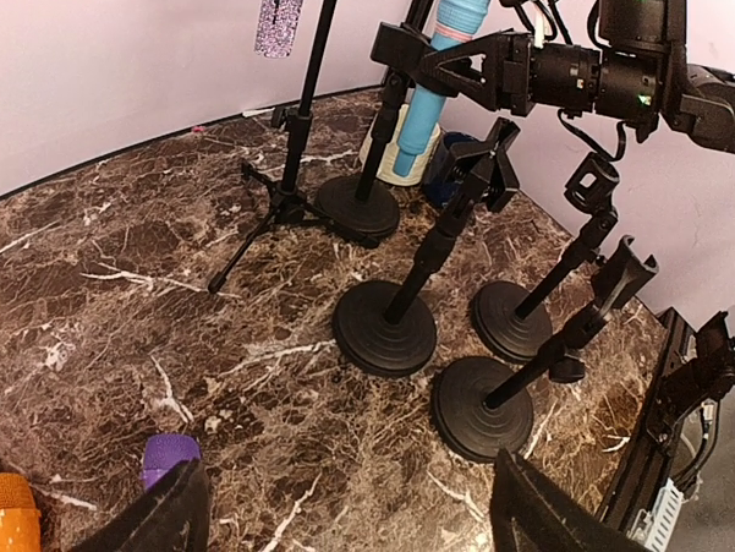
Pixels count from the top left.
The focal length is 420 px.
<question>For the quickest grab of the purple microphone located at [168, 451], should the gripper parked at the left or right edge of the picture be used?</question>
<answer>Left</answer>
<question>If a spotlight crossed the photo starting at the right edge, would it light the purple microphone after or before lighting the centre?</question>
<answer>After</answer>
